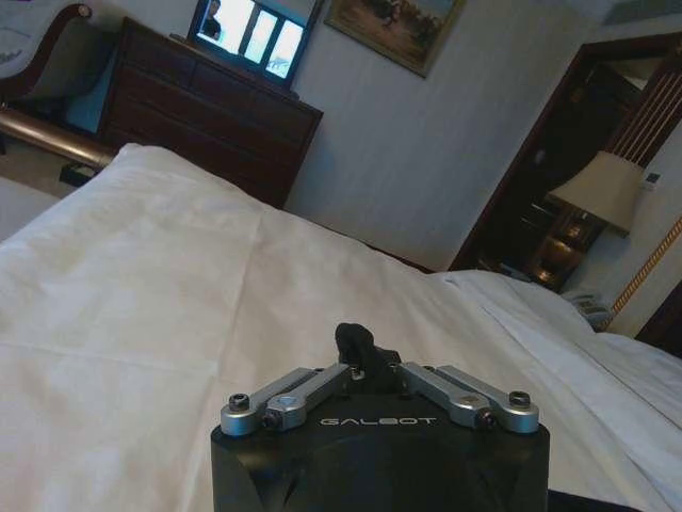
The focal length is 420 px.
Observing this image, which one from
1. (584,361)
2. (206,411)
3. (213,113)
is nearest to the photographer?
(206,411)

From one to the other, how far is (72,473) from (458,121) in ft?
10.750

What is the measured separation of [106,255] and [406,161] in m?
2.857

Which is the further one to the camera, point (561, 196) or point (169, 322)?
point (561, 196)

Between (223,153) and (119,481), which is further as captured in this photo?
(223,153)

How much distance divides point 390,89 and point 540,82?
1162mm

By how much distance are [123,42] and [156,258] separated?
2158 mm

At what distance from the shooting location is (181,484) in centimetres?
33.3

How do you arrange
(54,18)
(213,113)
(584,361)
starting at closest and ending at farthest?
1. (584,361)
2. (54,18)
3. (213,113)

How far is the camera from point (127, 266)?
0.584 meters

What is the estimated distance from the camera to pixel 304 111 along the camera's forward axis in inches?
98.50

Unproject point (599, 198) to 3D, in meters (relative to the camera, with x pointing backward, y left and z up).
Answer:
(-2.000, -1.222, 0.302)

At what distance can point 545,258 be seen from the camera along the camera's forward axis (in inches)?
88.39

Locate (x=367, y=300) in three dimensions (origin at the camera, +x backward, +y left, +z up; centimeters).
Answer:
(-86.5, -4.8, -7.8)

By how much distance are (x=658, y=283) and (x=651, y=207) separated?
0.418 m

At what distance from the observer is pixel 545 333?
1.064 meters

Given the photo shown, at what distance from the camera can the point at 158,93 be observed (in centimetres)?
234.1

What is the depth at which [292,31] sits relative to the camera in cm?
273.3

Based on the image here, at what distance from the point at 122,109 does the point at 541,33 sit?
2855 millimetres

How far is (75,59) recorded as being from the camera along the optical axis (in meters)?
2.203

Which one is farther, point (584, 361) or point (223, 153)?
point (223, 153)

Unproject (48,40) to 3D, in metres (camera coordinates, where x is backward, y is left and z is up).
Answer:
(-1.975, 1.395, 1.050)

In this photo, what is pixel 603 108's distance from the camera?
2.910 meters
